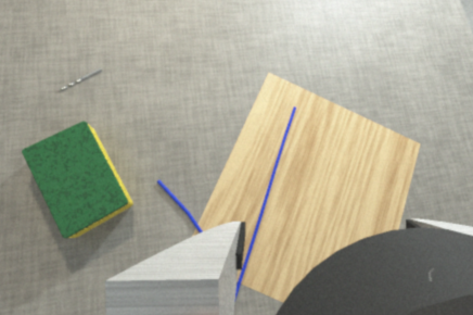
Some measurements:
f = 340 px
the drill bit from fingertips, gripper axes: Left by 25.6 cm, up by 10.0 cm, forward by 26.3 cm
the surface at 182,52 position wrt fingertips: Left by 13.7 cm, up by 13.9 cm, forward by 30.1 cm
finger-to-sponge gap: 30.0 cm
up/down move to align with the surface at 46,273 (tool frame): Down by 11.4 cm
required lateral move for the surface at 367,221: Right
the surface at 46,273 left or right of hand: Left
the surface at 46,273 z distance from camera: 36.0 cm
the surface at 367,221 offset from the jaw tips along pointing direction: 26.9 cm
